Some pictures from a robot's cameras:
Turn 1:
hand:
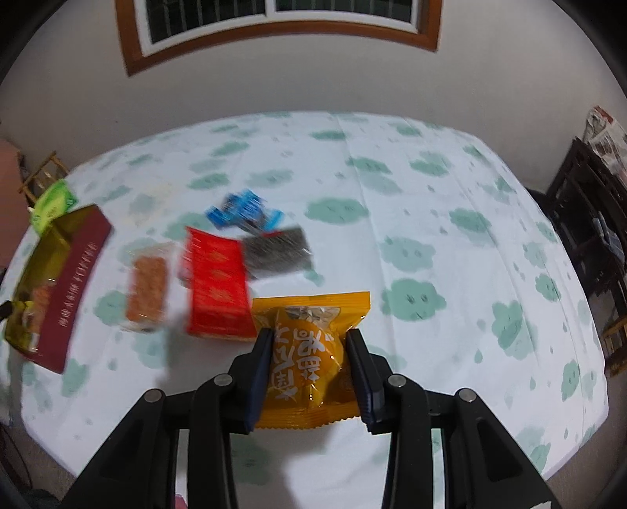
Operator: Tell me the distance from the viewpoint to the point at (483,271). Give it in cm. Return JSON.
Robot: {"estimate_cm": 22.0}
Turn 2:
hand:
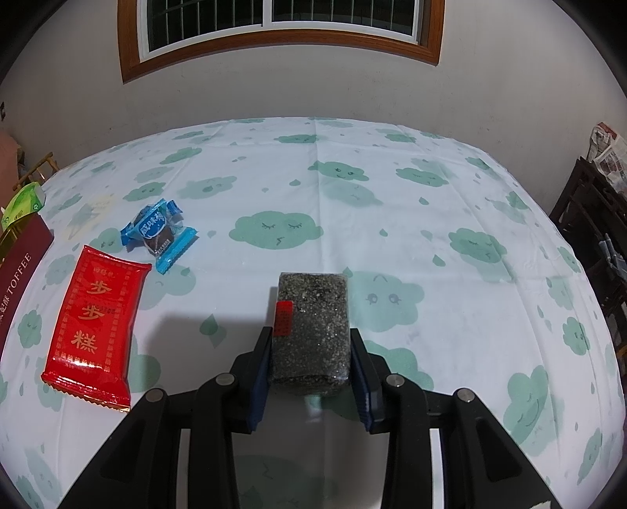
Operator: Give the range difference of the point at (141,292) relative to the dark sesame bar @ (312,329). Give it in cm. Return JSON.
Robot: {"estimate_cm": 4.1}
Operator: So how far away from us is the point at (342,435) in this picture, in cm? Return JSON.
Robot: {"estimate_cm": 9.5}
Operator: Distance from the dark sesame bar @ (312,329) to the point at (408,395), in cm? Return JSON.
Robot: {"estimate_cm": 5.0}
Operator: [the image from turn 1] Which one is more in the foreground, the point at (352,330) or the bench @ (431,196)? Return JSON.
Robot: {"estimate": "point at (352,330)"}
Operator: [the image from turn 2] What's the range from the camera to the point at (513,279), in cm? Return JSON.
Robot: {"estimate_cm": 15.8}
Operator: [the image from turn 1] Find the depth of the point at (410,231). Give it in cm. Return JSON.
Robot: {"estimate_cm": 25.1}
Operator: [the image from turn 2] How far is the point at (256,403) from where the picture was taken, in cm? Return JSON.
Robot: {"estimate_cm": 7.2}
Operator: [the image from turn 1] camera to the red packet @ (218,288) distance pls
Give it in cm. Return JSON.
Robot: {"estimate_cm": 18.1}
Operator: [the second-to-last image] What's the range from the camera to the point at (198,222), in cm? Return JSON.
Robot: {"estimate_cm": 26.4}
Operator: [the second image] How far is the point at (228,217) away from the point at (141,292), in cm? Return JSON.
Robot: {"estimate_cm": 9.5}
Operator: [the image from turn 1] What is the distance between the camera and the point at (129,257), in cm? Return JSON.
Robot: {"estimate_cm": 23.8}
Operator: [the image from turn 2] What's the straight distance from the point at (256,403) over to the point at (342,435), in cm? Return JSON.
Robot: {"estimate_cm": 5.3}
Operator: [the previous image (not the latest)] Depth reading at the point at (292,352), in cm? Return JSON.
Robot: {"estimate_cm": 10.1}
